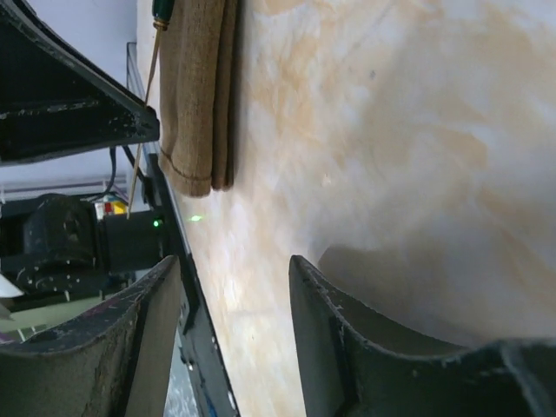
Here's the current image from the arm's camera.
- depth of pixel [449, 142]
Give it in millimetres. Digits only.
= 91
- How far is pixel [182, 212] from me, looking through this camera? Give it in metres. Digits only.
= 0.348
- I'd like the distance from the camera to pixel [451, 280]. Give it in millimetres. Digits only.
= 96
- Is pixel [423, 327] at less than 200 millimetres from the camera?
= Yes.
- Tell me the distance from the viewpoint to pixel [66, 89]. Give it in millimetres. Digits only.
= 171
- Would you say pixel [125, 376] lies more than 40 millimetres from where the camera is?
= Yes.
